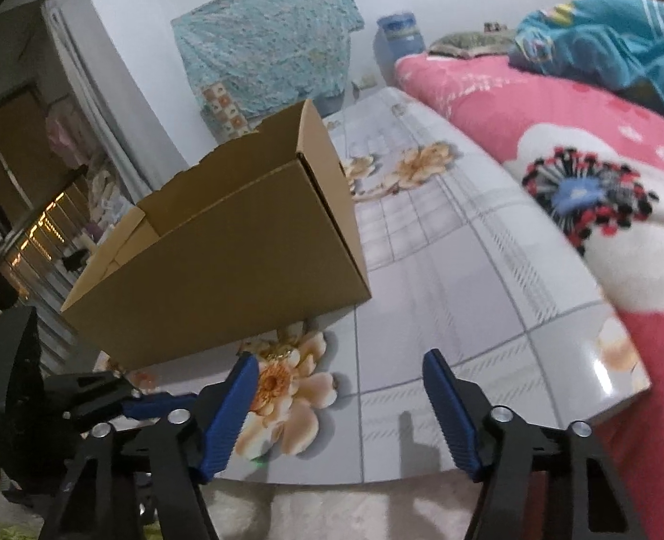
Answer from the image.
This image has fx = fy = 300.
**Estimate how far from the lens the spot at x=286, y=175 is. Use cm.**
I'd say 14.0 cm.

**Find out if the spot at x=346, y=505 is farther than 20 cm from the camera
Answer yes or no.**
No

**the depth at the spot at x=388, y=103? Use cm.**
The camera is 52.6 cm from the spot at x=388, y=103.

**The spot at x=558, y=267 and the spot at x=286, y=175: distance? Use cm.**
16.1 cm

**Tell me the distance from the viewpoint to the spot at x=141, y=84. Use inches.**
Maybe 51.3 in.

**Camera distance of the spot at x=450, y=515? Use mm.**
About 97 mm from the camera.

